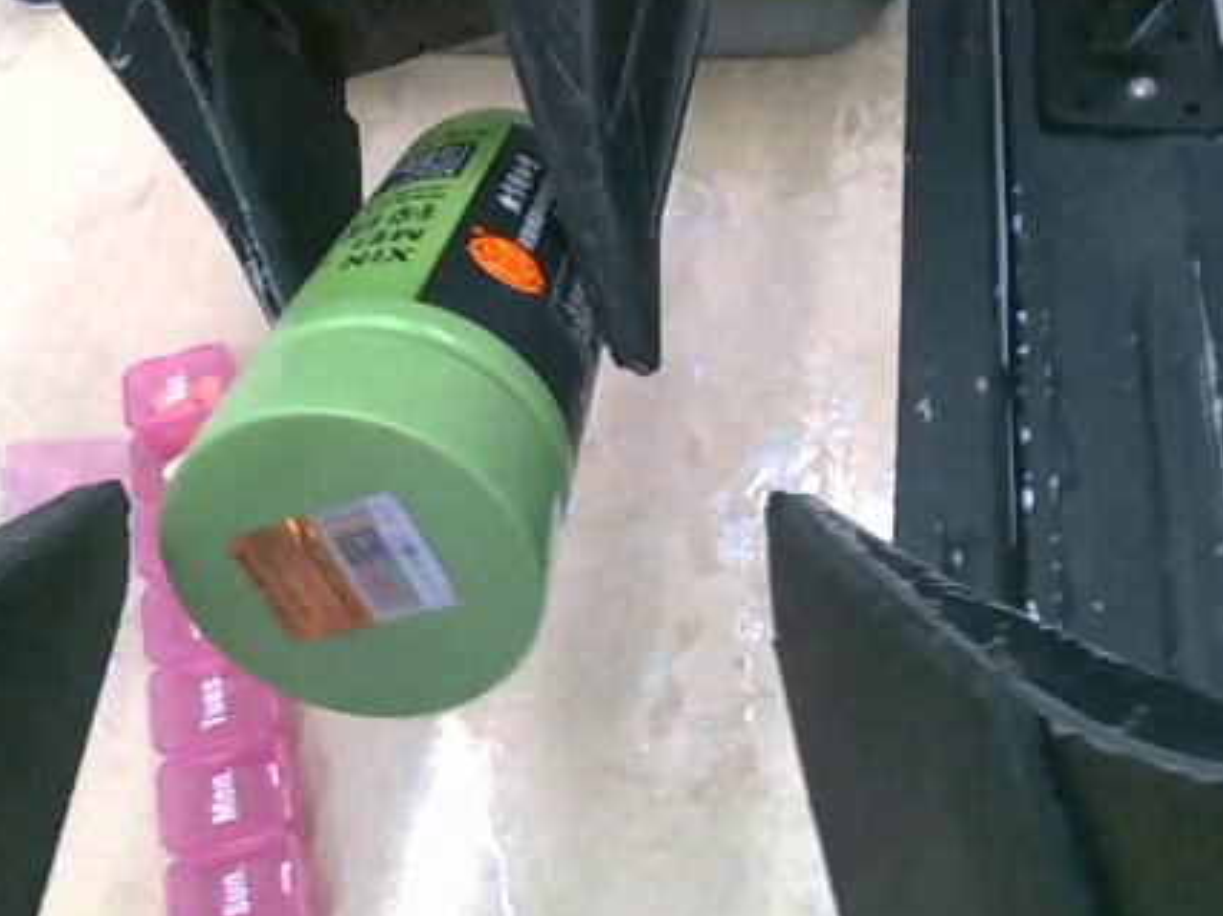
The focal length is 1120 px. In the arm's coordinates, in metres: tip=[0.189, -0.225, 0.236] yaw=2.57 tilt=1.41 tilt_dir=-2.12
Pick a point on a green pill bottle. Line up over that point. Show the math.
Green pill bottle: at (363, 503)
Where the gripper would land: (444, 524)
Offset right in the image ≈ -0.005 m
Offset up in the image ≈ -0.005 m
Image right, in the arm's axes = (cos(yaw), sin(yaw)) = (cos(2.57), sin(2.57)) = (-0.841, 0.541)
Image up, in the arm's axes = (-sin(yaw), cos(yaw)) = (-0.541, -0.841)
Move = offset right * image right + offset up * image up = -0.005 * (-0.841, 0.541) + (-0.005) * (-0.541, -0.841) = (0.007, 0.001) m
New position = tip + move = (0.189, -0.225) + (0.007, 0.001) = (0.196, -0.224) m
Distance to move = sqrt(0.007^2 + 0.001^2) = 0.007 m
Lined up before the move (within 0.02 m)? 0.007 < 0.02, so yes
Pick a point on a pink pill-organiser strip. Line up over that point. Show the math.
Pink pill-organiser strip: at (231, 811)
Where the gripper would land: (444, 524)
Offset right in the image ≈ -0.098 m
Offset up in the image ≈ 0.000 m
Image right, in the arm's axes = (cos(yaw), sin(yaw)) = (cos(2.57), sin(2.57)) = (-0.841, 0.541)
Image up, in the arm's axes = (-sin(yaw), cos(yaw)) = (-0.541, -0.841)
Move = offset right * image right + offset up * image up = -0.098 * (-0.841, 0.541) + 0.000 * (-0.541, -0.841) = (0.082, -0.053) m
New position = tip + move = (0.189, -0.225) + (0.082, -0.053) = (0.271, -0.278) m
Distance to move = sqrt(0.082^2 + (-0.053)^2) = 0.098 m
Lined up before the move (within 0.02 m)? 0.098 >= 0.02, so no
